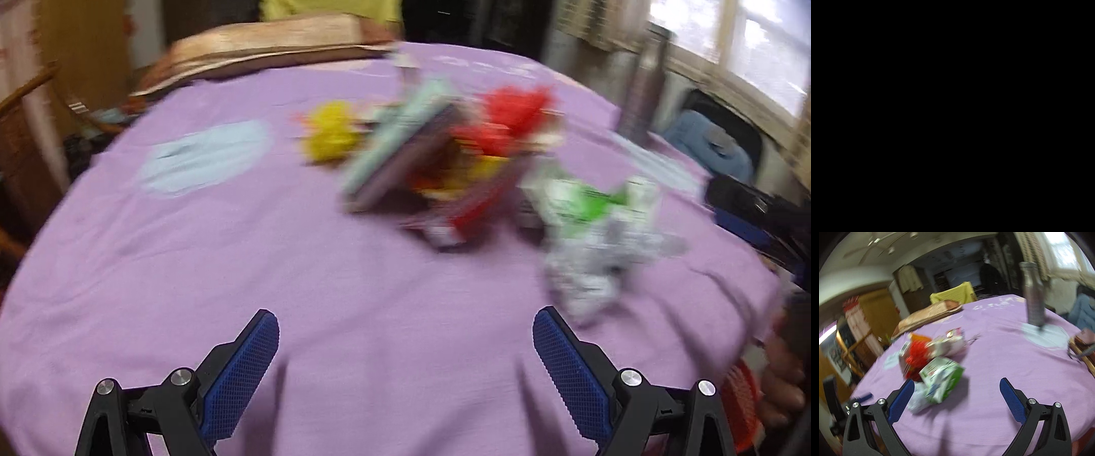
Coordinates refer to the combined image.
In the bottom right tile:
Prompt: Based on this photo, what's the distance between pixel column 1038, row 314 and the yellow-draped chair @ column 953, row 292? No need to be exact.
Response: 125 centimeters.

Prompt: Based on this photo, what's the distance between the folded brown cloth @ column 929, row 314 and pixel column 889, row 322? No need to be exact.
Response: 197 centimeters.

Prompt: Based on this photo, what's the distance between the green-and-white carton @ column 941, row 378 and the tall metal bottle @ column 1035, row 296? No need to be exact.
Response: 34 centimeters.

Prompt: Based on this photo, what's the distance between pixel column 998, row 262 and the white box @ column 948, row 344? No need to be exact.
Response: 264 centimeters.

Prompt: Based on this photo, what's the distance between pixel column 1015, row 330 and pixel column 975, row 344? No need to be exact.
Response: 14 centimeters.

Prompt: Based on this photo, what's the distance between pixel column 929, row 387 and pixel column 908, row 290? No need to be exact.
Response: 264 centimeters.

